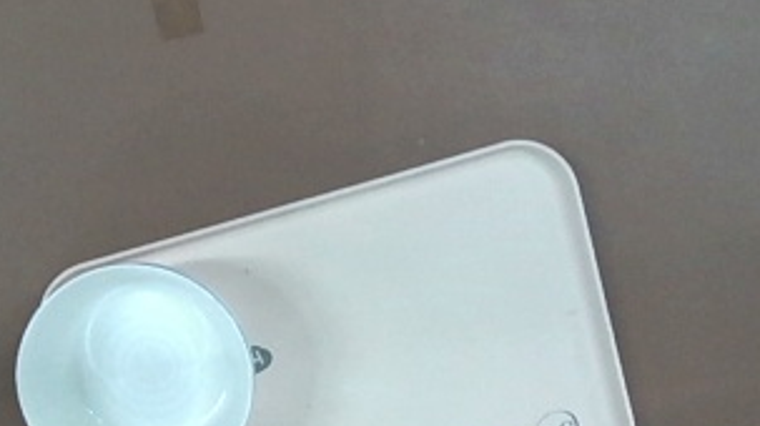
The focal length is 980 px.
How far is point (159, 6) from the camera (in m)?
0.515
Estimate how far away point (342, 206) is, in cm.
53.6
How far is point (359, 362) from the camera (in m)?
0.552
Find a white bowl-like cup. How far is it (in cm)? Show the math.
Position in the image: (134, 369)
Edges: (16, 378), (252, 378)
Size in pixels = 252 - 16 = 236 px
True size ~ 11.9 cm
Distance = focal length * true size / size in pixels = 980 * 11.9 / 236 = 49.4 cm
